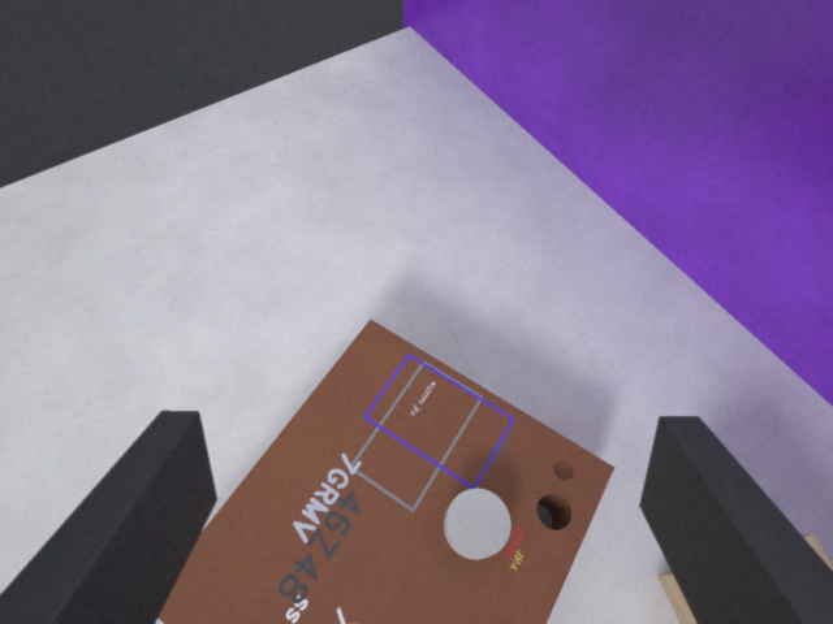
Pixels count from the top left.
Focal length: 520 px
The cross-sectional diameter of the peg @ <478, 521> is 1.4 in.
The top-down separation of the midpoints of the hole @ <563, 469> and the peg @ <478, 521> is 2.6 in.
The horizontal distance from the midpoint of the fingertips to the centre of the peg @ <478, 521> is 1.8 in.
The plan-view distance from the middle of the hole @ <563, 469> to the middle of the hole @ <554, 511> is 1.0 in.
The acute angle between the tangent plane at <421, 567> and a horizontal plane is 0 deg.
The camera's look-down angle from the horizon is 61 deg.
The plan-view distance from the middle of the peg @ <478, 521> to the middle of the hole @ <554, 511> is 2.0 in.
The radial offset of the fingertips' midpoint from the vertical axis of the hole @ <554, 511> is 3.8 in.
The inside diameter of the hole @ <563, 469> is 0.5 in.
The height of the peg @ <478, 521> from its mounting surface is 0.6 in.
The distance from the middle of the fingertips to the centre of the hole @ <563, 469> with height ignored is 4.4 in.
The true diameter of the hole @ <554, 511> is 0.8 in.
